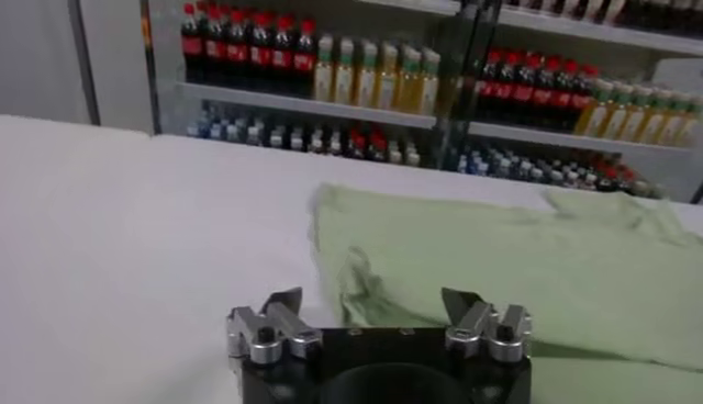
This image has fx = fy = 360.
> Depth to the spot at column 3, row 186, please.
About 39.0 cm.
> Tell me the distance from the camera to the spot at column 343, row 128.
About 147.5 cm.
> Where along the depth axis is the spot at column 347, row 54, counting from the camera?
About 119.0 cm.
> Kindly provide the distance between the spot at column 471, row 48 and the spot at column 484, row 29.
About 6.4 cm.
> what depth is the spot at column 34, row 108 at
About 187.2 cm.
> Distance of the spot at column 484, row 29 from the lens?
About 106.5 cm.
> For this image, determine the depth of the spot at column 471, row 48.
About 108.6 cm.
